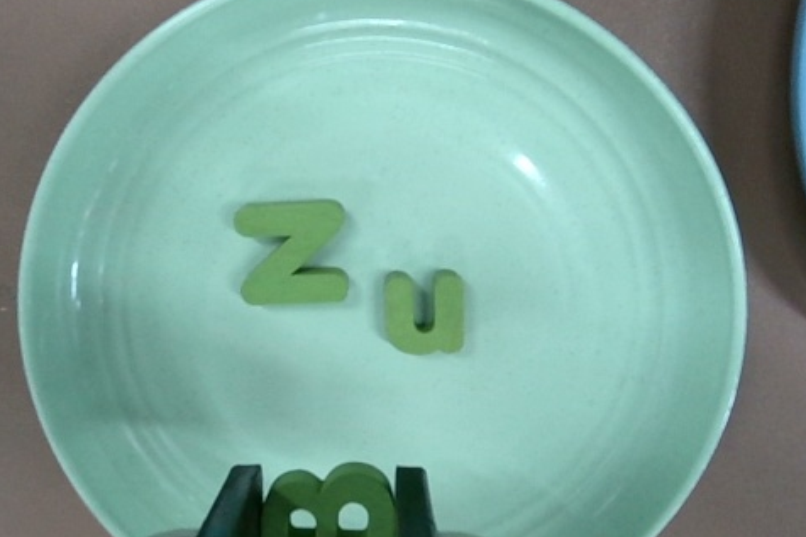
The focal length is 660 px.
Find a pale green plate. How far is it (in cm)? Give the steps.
Location: (583, 205)
Opposite edges: (25, 237), (744, 284)
Apparent size = √((744 - 25)² + (284 - 237)²) = 721 px
True size ≈ 19.0 cm
Distance from the camera = focal length · true size / apparent size = 660 · 19.0 / 721 = 17.4 cm
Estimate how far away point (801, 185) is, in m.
0.190
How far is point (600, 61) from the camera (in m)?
0.163
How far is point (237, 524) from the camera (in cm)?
13.2
